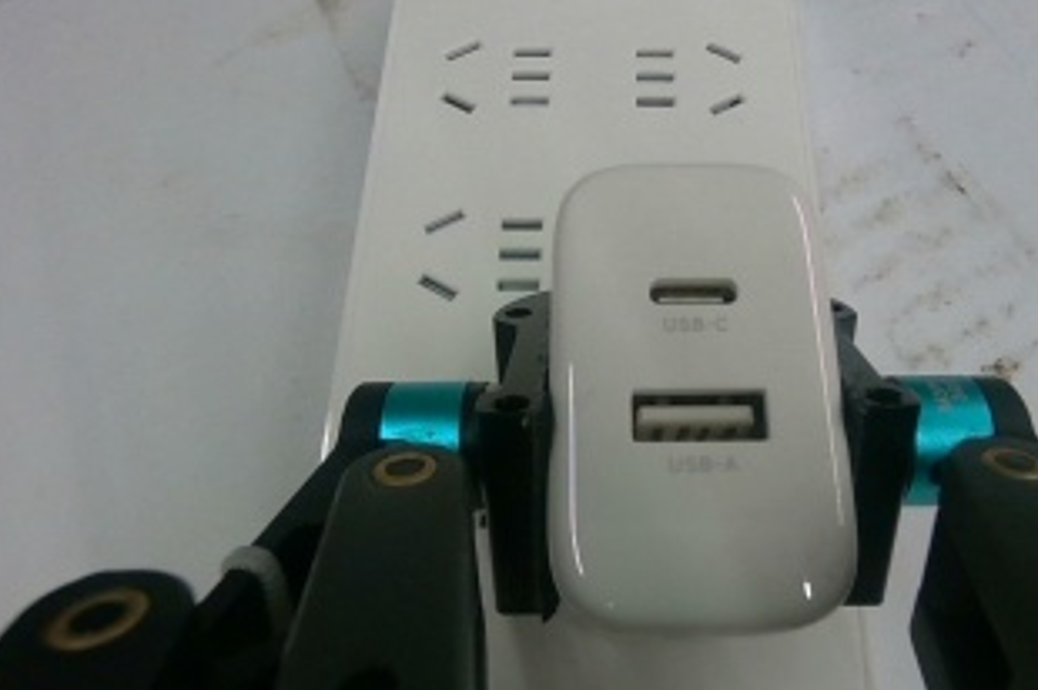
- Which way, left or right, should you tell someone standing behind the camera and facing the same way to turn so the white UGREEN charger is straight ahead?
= right
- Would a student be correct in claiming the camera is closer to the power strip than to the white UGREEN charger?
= no
